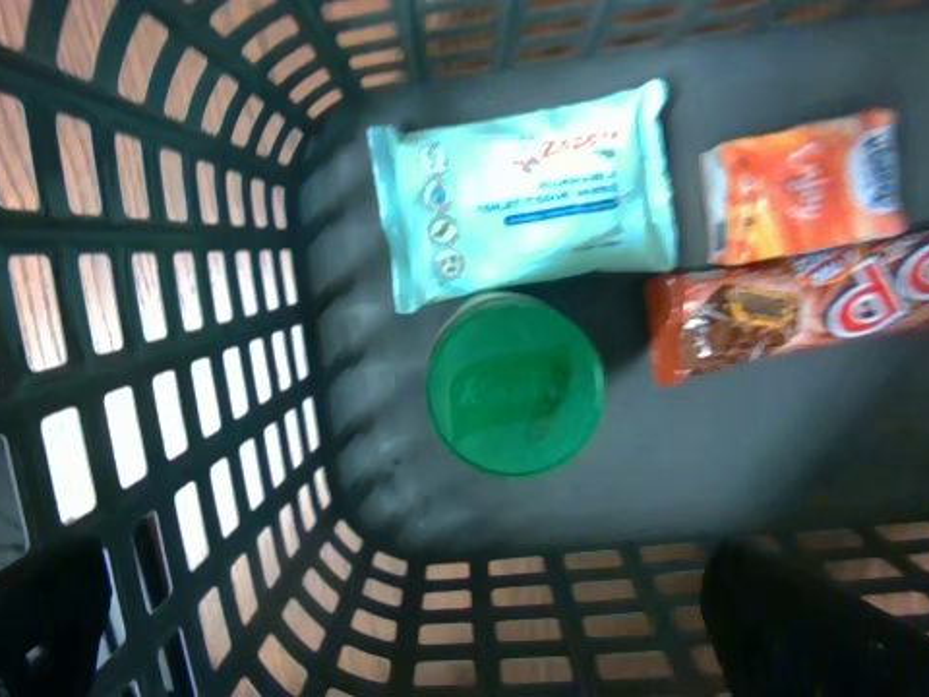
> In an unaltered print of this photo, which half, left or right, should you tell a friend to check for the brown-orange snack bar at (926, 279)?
right
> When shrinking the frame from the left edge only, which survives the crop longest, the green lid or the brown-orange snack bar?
the brown-orange snack bar
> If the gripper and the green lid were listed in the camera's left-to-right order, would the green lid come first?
no
